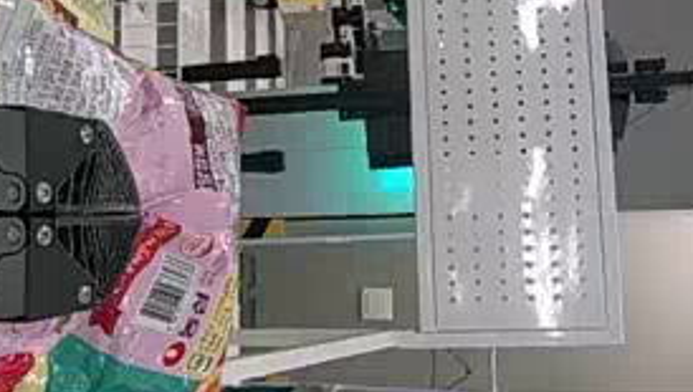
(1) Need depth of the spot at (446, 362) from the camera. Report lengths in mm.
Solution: Maybe 2096 millimeters.
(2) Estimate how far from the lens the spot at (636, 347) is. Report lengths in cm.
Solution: It's about 206.5 centimeters away.
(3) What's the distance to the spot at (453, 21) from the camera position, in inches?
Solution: The camera is 22.4 inches from the spot at (453, 21).
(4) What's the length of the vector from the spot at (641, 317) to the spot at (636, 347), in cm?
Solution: Just about 11.5 centimeters.
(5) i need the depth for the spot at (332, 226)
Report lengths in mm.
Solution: Around 2225 millimeters.
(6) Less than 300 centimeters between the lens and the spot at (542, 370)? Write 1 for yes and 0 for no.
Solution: 1
